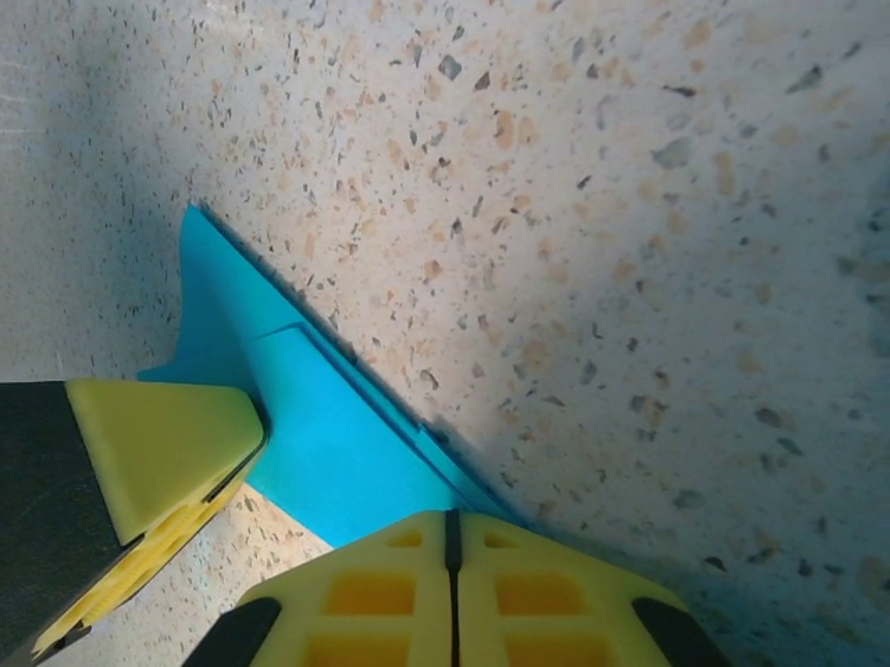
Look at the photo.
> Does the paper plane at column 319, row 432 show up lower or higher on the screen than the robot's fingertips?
The paper plane at column 319, row 432 is higher in the photo.
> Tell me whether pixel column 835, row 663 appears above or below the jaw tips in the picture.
Pixel column 835, row 663 appears below the jaw tips in the picture.
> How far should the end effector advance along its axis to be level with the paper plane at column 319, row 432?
About 3 cm, forward only.
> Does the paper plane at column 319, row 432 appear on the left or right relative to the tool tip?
The answer is left.
